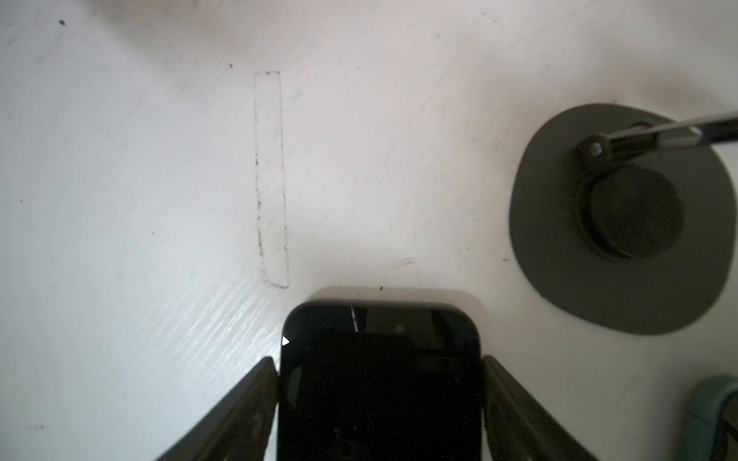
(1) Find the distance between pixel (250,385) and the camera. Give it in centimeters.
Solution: Maybe 8.0 centimeters.
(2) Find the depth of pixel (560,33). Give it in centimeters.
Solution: 11.0 centimeters from the camera.
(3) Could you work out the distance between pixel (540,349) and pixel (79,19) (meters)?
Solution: Estimated: 0.244 meters.
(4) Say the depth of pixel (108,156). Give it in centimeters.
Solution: 11.4 centimeters or so.
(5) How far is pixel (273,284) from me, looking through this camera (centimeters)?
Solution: It's about 10.5 centimeters away.
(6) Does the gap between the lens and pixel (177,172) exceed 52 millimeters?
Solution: Yes
